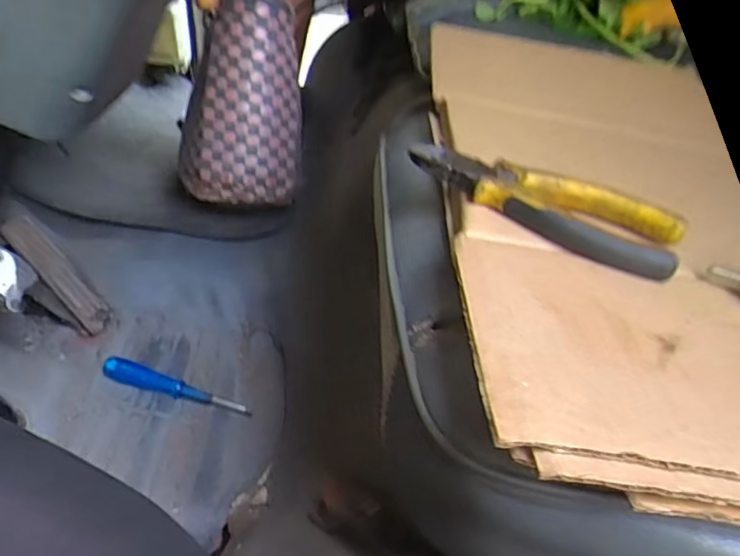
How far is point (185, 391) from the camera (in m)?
0.690
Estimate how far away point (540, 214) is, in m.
0.309
